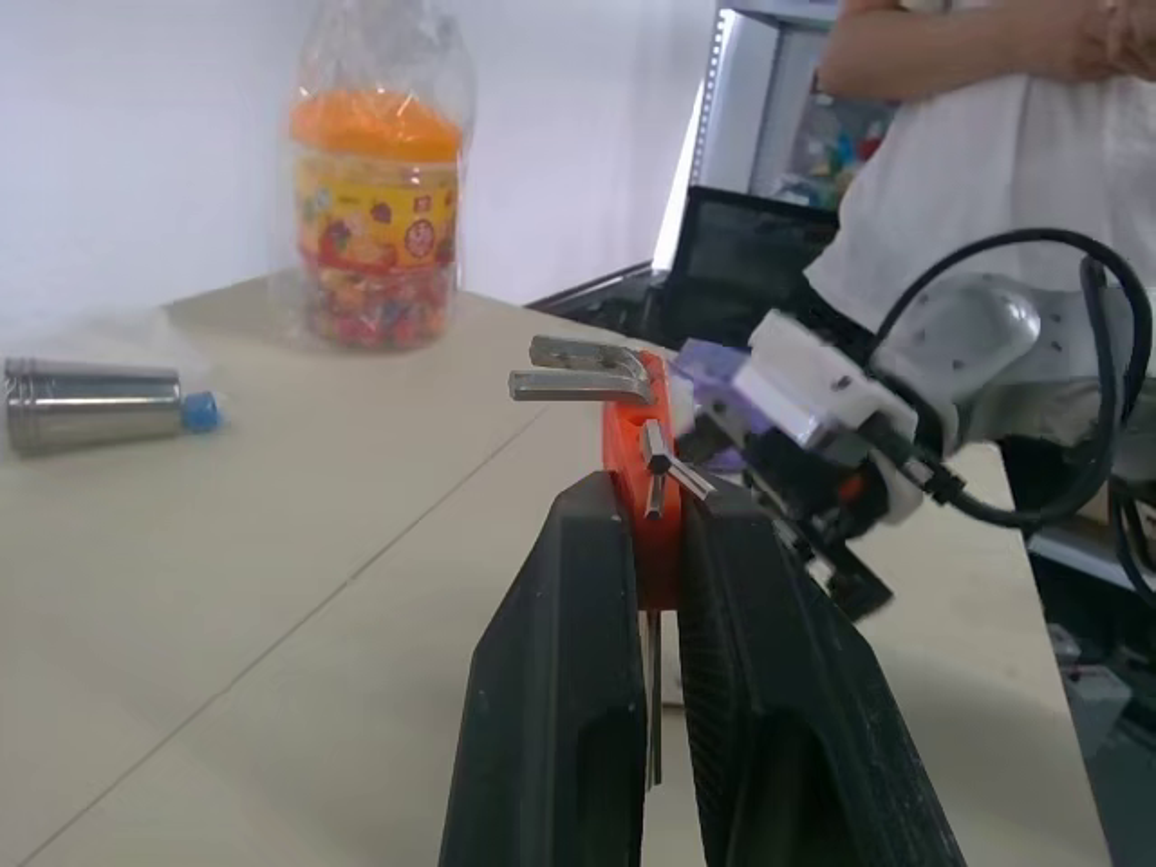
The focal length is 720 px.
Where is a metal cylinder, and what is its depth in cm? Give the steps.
Position in the image: (65, 405)
Endpoints: (93, 365), (93, 443)
Size in the image = 443 − 365 = 78 px
True size ≈ 5.0 cm
Depth = focal length × true size / size in the image = 720 × 5.0 / 78 = 46.2 cm
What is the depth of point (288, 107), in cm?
56.8
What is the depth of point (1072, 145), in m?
0.70
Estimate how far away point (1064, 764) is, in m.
0.34
